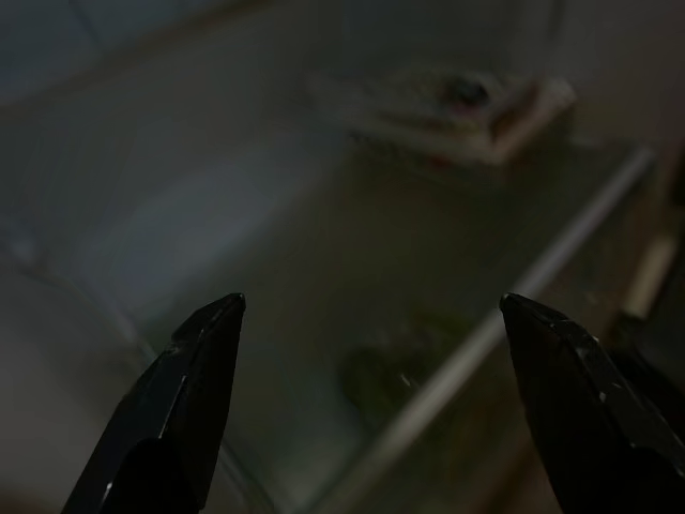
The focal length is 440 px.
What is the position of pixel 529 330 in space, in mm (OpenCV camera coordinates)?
(40, 17, 96)

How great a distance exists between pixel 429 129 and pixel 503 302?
32.2 centimetres

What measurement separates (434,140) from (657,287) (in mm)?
366

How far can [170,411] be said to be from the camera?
69 millimetres

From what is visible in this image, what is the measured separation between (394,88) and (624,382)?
1.362 feet

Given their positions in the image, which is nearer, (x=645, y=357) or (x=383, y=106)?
(x=645, y=357)

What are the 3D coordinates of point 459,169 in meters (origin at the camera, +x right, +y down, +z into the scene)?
(0.112, -0.083, 0.431)

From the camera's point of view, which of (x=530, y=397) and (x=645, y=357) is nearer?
(x=530, y=397)

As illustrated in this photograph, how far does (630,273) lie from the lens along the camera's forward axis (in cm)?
55.1

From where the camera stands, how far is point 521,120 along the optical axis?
0.401m

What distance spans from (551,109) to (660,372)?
267 millimetres

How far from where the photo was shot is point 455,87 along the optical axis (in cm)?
41.2

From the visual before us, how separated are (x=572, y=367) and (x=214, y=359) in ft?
0.218

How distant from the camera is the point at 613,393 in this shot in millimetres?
71

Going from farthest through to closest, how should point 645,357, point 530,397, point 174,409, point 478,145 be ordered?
point 478,145, point 645,357, point 530,397, point 174,409

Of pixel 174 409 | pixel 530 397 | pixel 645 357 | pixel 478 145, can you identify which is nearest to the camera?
pixel 174 409

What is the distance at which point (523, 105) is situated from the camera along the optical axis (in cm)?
40.5

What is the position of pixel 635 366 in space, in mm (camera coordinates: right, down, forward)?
(180, 71, 271)

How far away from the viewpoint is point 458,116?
1.266 feet

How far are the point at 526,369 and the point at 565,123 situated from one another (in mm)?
435

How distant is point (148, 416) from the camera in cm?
6.8

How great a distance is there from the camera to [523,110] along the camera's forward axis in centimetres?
40.4
